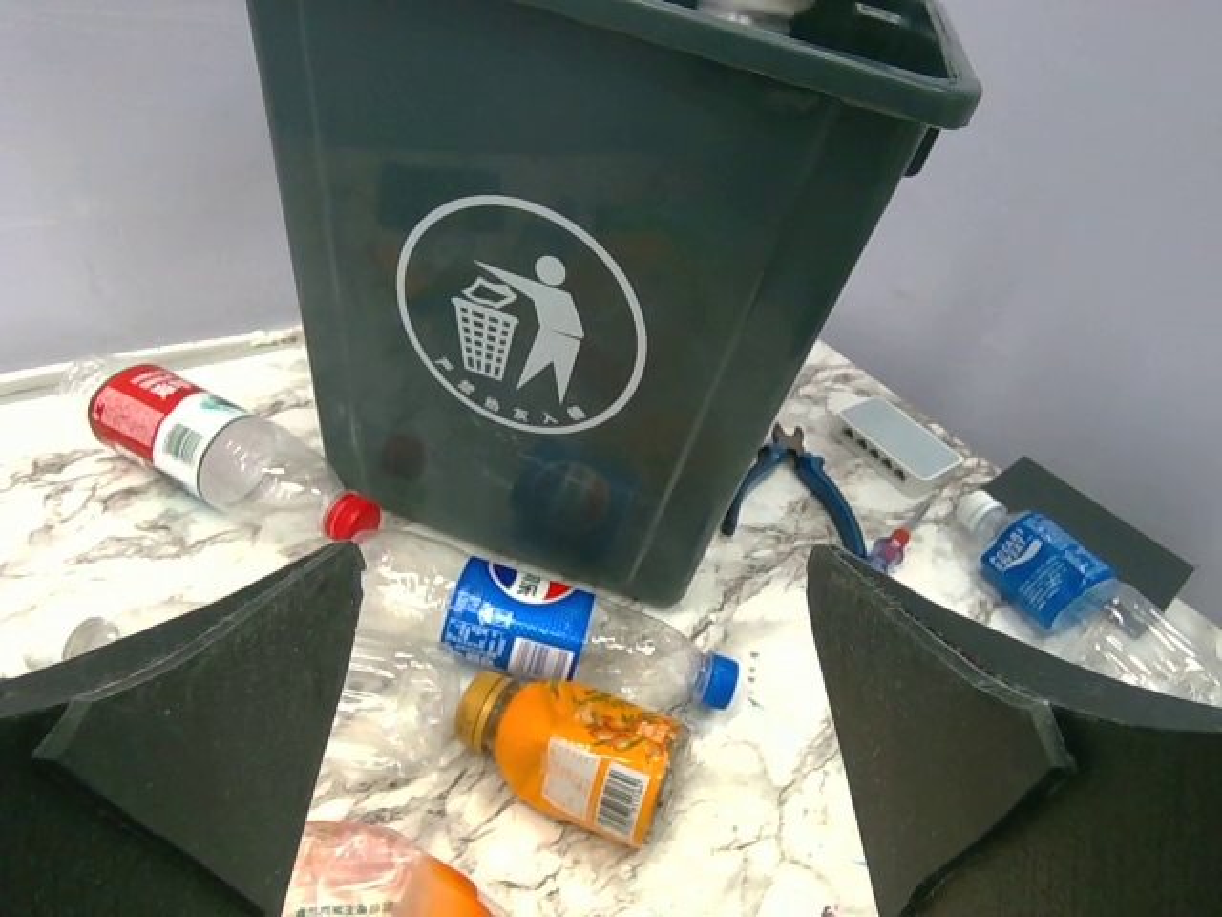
How should the orange bottle at [592, 759] be displaced, using the camera's left/right, up/down and forward/back directions, so that it sits where the blue-labelled bottle at [516, 621] is? [centimeters]
Left 4.4cm, up 5.3cm, forward 5.9cm.

Using the blue-labelled bottle at [516, 621] as the anchor, which vertical direction in the image is the dark green bin at [583, 220]? Answer up or down.
Up.

Is a gripper opening of 10cm too small to fit around the orange bottle at [592, 759]?
No.

